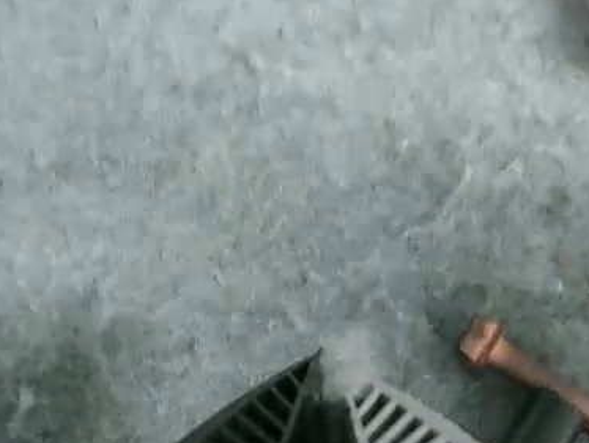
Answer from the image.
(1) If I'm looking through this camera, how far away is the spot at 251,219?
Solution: Around 24.4 centimetres.
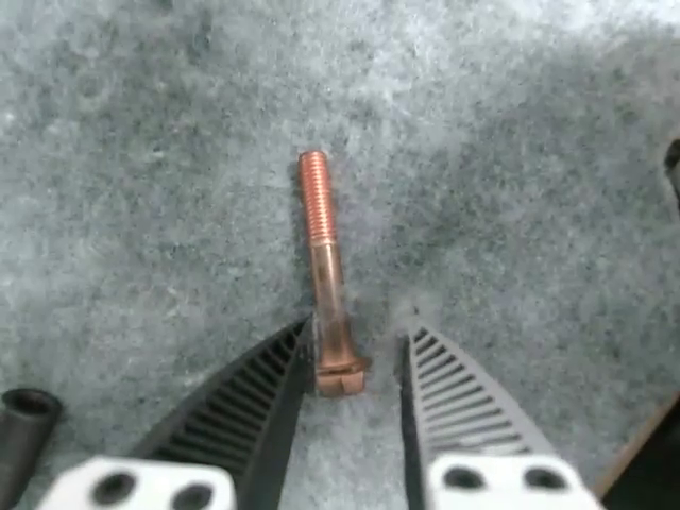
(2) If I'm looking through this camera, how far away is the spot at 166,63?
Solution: Around 15.5 centimetres.
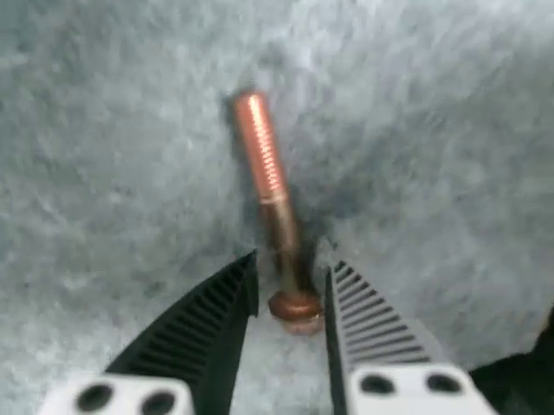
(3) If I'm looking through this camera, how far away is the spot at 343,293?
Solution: Around 10.5 centimetres.
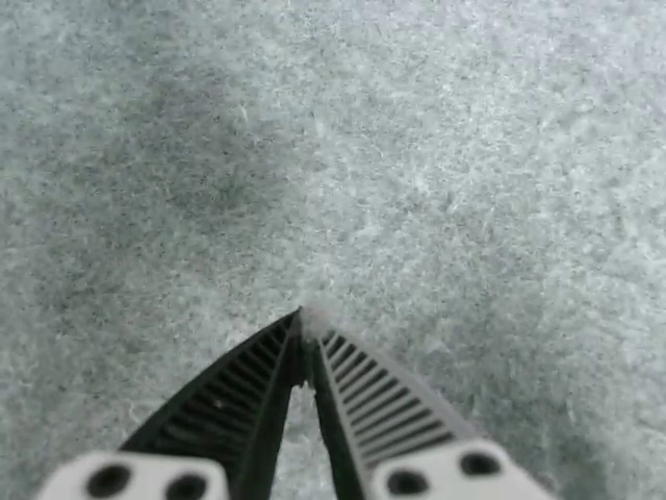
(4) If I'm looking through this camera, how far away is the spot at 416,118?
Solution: Around 22.7 centimetres.
